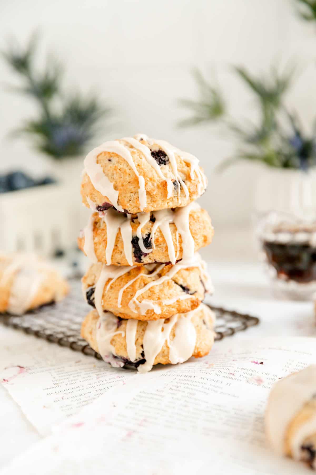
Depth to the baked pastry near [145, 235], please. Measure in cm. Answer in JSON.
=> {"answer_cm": 44}
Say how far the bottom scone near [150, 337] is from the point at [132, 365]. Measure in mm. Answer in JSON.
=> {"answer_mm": 24}
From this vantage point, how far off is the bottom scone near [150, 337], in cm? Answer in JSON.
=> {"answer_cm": 46}
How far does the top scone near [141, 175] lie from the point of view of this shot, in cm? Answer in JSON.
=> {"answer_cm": 43}
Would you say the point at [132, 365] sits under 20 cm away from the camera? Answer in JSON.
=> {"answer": false}
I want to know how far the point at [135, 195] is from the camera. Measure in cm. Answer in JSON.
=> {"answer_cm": 43}
